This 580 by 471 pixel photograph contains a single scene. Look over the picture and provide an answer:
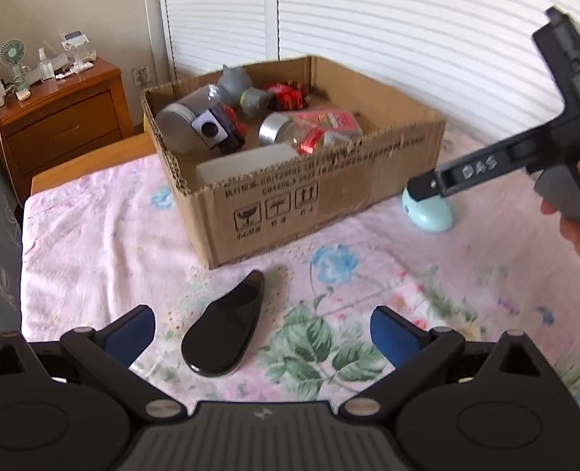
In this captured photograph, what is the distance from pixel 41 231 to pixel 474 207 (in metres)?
0.439

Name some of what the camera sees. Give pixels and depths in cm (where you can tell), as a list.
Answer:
- bench [94,214]: 29.3 cm
- wooden nightstand [62,118]: 81.3 cm
- clear jar [182,118]
- metal-capped bottle [290,133]: 29.3 cm
- red toy vehicle [285,95]: 39.9 cm
- dark cube toy [217,131]: 30.3 cm

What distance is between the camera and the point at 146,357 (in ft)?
0.647

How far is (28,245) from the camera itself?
26.0cm

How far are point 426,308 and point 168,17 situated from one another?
1436mm

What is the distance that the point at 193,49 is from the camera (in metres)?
1.102

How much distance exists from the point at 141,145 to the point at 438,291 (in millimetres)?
367

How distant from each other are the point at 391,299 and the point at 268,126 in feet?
0.610

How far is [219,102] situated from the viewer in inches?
14.71

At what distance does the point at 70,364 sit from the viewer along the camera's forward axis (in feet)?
0.246

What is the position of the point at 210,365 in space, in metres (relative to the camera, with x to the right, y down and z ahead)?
(-0.046, 0.078, 0.187)

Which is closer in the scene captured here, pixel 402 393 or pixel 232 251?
pixel 402 393

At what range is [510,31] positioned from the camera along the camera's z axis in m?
0.366

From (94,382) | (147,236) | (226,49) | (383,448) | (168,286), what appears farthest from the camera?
(226,49)

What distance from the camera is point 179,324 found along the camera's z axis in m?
0.213

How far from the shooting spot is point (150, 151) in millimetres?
374

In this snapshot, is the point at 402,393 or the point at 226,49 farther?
the point at 226,49

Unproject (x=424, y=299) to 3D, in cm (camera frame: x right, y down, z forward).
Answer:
(10.1, 4.7, 23.4)
